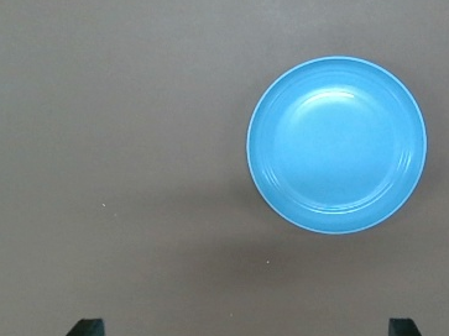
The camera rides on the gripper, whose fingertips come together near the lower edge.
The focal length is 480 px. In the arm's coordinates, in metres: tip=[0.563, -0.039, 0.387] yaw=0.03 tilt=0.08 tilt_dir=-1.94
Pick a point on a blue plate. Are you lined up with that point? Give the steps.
Blue plate: at (337, 136)
Where the gripper would land: (279, 149)
Offset right in the image ≈ 0.065 m
Offset up in the image ≈ 0.013 m
Image right, in the arm's axes = (cos(yaw), sin(yaw)) = (cos(0.03), sin(0.03)) = (1.000, 0.030)
Image up, in the arm's axes = (-sin(yaw), cos(yaw)) = (-0.030, 1.000)
Move = offset right · image right + offset up · image up = 0.065 · (1.000, 0.030) + 0.013 · (-0.030, 1.000) = (0.065, 0.015) m
Goal = tip + move = (0.563, -0.039) + (0.065, 0.015) = (0.628, -0.024) m
Length of the move = √(0.065² + 0.015²) = 0.067 m
Lined up (within 0.02 m)? 0.067 ≥ 0.02, so no
